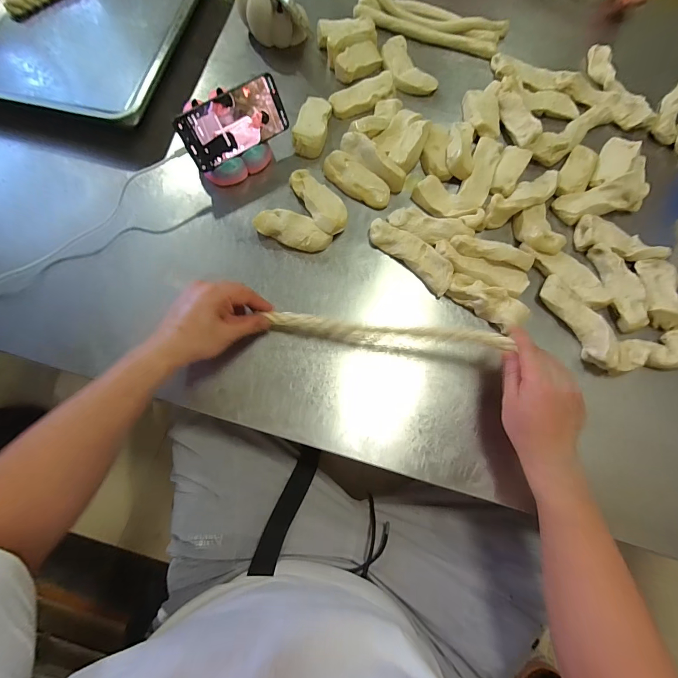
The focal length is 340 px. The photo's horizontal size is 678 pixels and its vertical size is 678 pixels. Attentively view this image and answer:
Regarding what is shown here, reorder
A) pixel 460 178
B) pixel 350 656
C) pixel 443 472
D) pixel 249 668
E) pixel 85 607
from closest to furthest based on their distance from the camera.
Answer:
pixel 249 668, pixel 350 656, pixel 443 472, pixel 460 178, pixel 85 607

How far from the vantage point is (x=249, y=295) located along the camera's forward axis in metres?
0.421

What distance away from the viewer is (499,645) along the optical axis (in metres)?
0.438

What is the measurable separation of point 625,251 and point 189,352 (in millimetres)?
657

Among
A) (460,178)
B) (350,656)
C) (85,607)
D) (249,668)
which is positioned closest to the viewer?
(249,668)

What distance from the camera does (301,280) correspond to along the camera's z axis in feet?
1.649

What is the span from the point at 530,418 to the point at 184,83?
779 millimetres

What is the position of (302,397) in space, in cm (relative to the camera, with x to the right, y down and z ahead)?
(-4.9, 7.8, 45.0)

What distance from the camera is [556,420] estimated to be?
0.368 meters

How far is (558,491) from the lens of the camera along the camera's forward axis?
35.8 cm

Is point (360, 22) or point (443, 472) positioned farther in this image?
point (360, 22)

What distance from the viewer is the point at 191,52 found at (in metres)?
0.617

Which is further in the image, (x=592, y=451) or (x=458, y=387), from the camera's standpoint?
(x=592, y=451)

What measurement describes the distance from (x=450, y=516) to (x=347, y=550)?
162mm

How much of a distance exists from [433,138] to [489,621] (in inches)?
28.55

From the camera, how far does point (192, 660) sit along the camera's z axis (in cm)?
24.5

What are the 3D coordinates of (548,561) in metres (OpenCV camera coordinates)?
(0.227, 0.242, 0.367)

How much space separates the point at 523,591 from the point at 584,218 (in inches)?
22.15

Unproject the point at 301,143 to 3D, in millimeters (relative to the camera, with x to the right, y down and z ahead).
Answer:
(-61, -317, 546)

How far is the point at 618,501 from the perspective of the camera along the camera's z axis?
0.500m

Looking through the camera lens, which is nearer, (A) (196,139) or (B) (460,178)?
(A) (196,139)

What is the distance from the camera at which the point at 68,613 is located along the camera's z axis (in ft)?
2.560

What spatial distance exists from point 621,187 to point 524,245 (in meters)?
0.186
